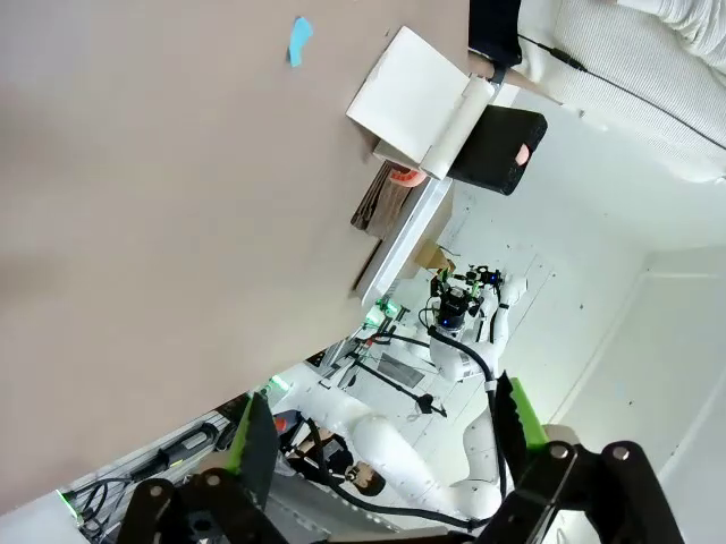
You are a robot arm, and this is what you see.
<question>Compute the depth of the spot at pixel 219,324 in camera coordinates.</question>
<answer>0.34 m</answer>
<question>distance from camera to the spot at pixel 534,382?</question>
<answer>3.57 m</answer>
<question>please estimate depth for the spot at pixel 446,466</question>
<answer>3.60 m</answer>
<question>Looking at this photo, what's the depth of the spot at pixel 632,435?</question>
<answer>2.31 m</answer>
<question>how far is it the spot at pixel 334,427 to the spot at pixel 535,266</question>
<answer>3.12 m</answer>
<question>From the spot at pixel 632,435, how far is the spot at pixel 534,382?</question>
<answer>1.30 m</answer>
